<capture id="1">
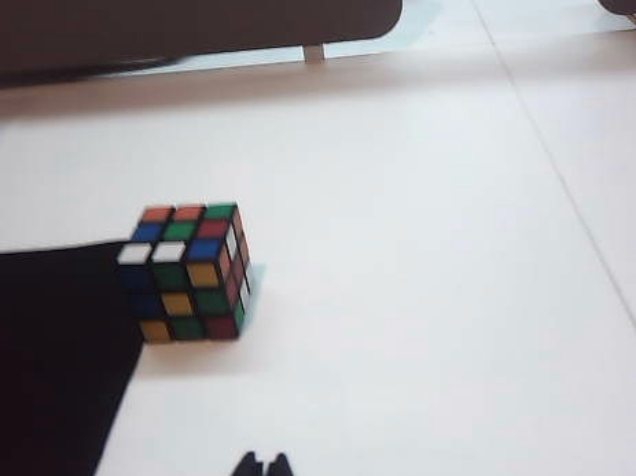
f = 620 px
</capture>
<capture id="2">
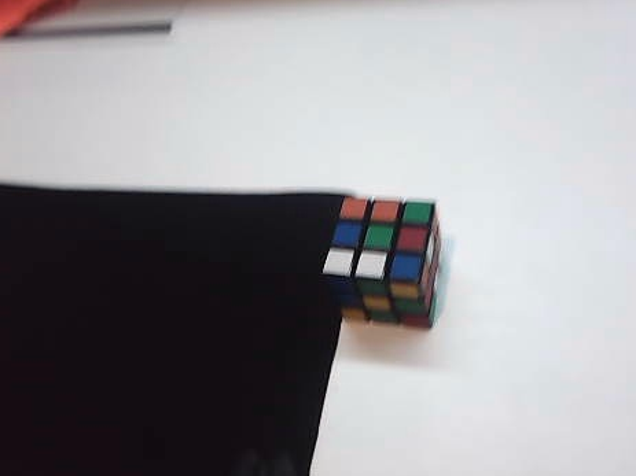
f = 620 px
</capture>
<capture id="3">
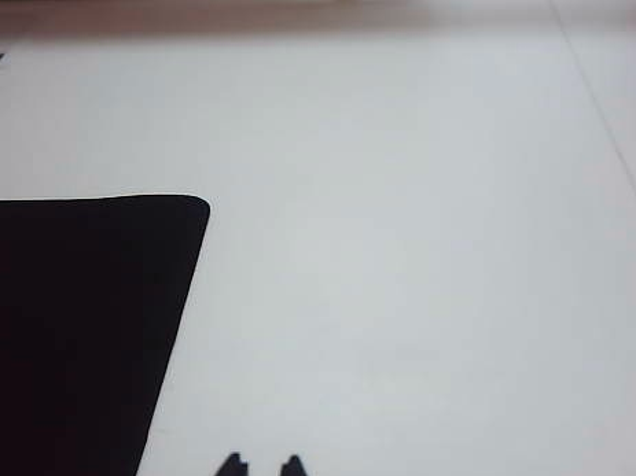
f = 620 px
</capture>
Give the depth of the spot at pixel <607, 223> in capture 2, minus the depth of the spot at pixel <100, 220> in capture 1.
-9.5 centimetres

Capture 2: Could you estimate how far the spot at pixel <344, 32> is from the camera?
Approximately 57.3 centimetres

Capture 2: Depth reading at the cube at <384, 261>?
Approximately 34.4 centimetres

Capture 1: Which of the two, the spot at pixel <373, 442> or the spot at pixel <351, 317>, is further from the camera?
The spot at pixel <351, 317>

